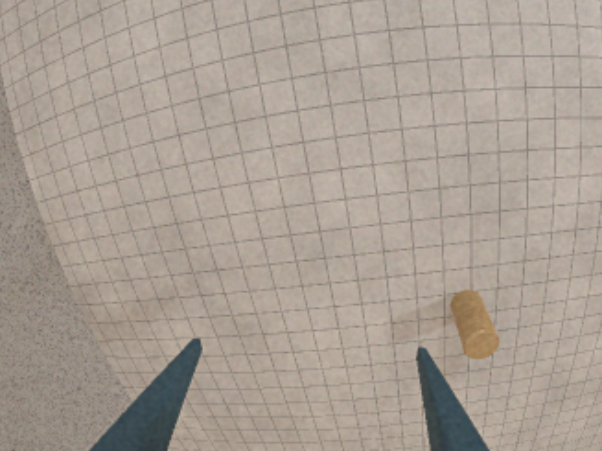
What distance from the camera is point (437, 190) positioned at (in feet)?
0.73

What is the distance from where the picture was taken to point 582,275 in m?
0.23

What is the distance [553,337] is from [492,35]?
218 millimetres

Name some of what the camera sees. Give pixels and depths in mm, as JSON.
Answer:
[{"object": "cylinder", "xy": [474, 324], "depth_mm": 212}]

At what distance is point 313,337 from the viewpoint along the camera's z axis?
0.28 meters

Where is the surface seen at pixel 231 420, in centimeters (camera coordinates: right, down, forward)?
(-6.7, 17.4, 33.0)

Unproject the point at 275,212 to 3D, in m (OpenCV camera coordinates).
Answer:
(-0.016, -0.008, 0.244)

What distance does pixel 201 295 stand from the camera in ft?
0.91

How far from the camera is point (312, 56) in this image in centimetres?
20.5

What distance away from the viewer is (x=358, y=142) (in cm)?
22.0

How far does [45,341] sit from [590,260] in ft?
6.71

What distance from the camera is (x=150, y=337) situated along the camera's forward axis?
0.30m

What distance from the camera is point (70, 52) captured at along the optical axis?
0.22 m
